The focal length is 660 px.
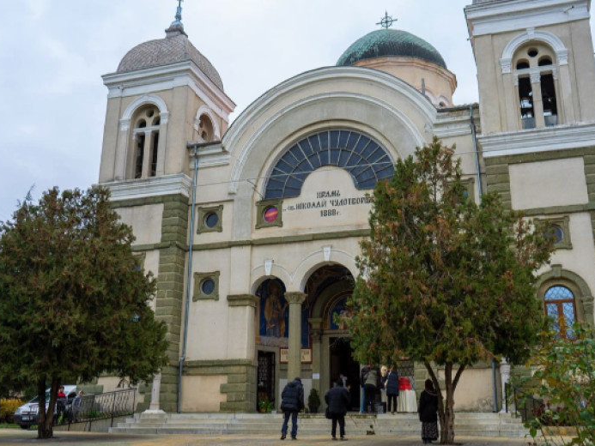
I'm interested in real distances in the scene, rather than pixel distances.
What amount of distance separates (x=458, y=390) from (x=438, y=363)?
22.3 feet

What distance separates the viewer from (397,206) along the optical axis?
12.3 metres

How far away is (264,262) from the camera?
2107 centimetres

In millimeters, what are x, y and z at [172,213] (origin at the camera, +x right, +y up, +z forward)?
(-4195, 331, 22190)

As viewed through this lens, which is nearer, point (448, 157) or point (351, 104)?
point (448, 157)

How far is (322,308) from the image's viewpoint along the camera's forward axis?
23.4m

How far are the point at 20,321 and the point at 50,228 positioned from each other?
83.4 inches

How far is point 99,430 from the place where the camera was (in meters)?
19.6

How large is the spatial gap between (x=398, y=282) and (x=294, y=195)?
10.4 meters

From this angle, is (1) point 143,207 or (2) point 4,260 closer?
(2) point 4,260

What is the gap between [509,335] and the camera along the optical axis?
11.6 meters

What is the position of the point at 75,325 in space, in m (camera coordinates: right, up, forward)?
(-4.52, -2.09, 13.54)

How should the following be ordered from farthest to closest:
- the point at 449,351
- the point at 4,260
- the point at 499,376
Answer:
the point at 499,376
the point at 4,260
the point at 449,351

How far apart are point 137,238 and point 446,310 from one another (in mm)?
13786

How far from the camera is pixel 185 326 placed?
21.2m

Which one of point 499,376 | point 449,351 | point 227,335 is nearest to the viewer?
point 449,351

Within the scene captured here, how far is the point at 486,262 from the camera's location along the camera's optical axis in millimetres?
11735

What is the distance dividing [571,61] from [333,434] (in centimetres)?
1325

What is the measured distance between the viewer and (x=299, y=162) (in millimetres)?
22056

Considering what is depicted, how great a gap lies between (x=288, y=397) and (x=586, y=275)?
349 inches

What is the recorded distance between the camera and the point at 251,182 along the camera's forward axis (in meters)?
22.1

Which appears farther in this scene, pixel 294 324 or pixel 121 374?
pixel 294 324

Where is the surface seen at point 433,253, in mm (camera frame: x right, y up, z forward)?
(2437, -548, 11750)
